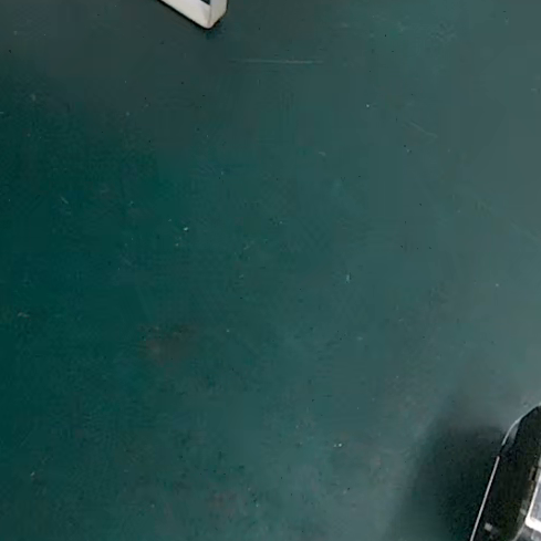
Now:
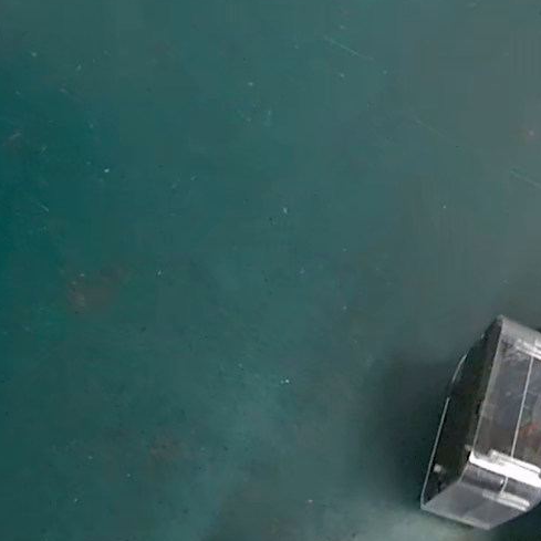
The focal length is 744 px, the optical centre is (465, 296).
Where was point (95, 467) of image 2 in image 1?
[157, 516]
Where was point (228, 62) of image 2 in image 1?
[304, 132]
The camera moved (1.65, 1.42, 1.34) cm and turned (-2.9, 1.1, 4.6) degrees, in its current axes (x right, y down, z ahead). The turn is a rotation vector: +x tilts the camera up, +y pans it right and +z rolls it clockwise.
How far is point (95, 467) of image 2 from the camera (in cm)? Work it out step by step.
Match in image 1: (157, 516)
Lens distortion: small, but non-square pixels can throw off triangulation
Depth by eye ≈ 25.3 cm
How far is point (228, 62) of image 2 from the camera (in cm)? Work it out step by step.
Match in image 1: (304, 132)
Lens distortion: small, but non-square pixels can throw off triangulation
Depth by eye ≈ 33.0 cm
